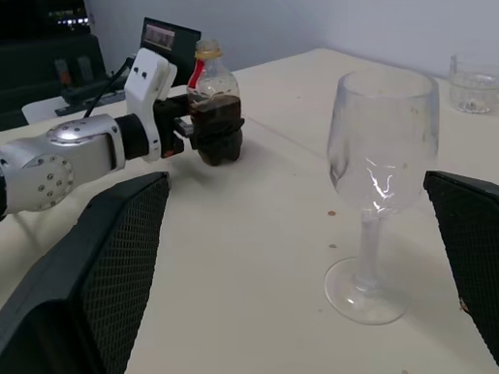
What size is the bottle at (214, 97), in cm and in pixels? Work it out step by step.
Real span ~ 14.9 cm
Edges: (208, 41), (221, 162)
Span in pixels = sqrt((221 - 208)**2 + (162 - 41)**2) = 122 px
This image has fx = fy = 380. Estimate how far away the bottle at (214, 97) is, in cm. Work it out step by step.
Distance = focal length * real span / span in pixels = 380 * 14.9 / 122 = 46.4 cm
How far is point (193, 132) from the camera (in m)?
0.43
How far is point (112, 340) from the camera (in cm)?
6.5
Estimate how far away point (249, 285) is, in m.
0.32
